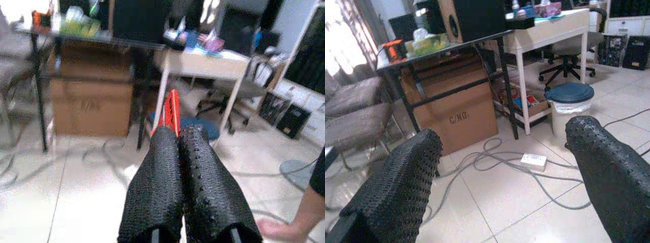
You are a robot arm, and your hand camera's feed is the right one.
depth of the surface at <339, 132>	43.0 inches
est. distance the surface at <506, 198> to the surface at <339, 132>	37.1 inches
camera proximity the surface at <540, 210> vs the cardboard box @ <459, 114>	the surface at <540, 210>
